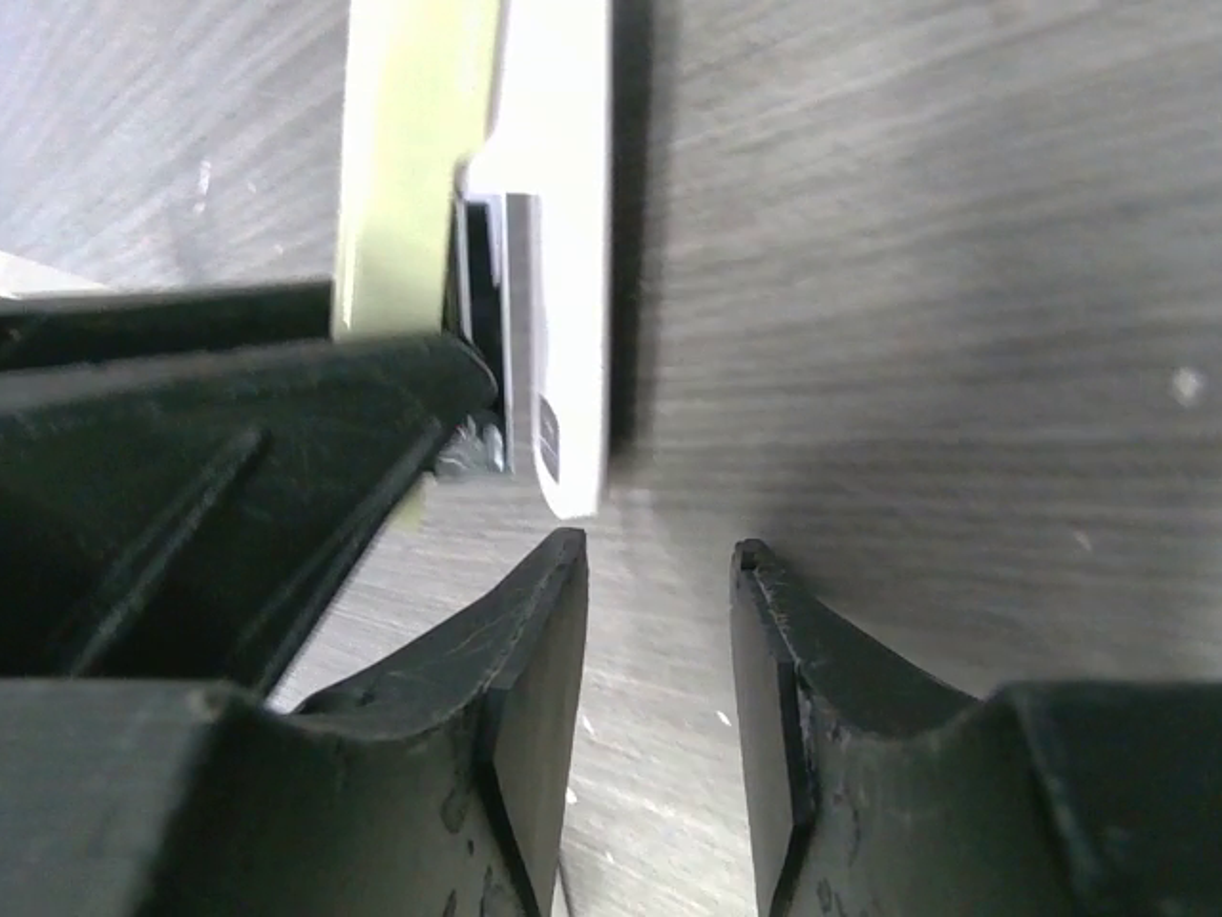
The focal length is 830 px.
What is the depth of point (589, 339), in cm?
15.6
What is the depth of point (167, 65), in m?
0.292
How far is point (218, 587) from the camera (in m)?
0.121
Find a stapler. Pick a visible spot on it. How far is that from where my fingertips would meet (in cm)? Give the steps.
Where the fingertips would meet: at (655, 555), depth ≈ 14.9 cm
Stapler: at (440, 161), depth ≈ 12.8 cm
Ahead = object depth - fingertip depth = 12.8 - 14.9 = -2.1 cm
Right of the fingertips ≈ -3.3 cm
Down from the fingertips ≈ -6.4 cm
Distance = √(ahead² + right² + down²) = √((-2.1)² + (-3.3)² + (-6.4)²) = 7.5 cm
